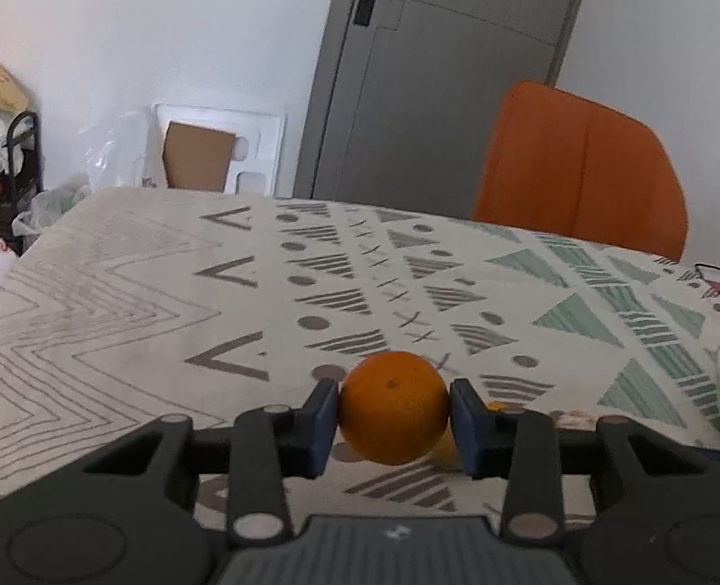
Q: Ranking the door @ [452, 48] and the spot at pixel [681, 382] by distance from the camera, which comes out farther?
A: door @ [452, 48]
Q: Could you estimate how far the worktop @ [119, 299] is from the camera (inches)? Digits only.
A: 10
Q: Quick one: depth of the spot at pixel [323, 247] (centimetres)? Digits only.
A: 36
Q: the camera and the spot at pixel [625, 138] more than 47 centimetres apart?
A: yes
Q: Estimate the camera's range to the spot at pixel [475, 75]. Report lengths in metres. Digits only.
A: 1.51
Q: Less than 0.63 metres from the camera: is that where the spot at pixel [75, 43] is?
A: no
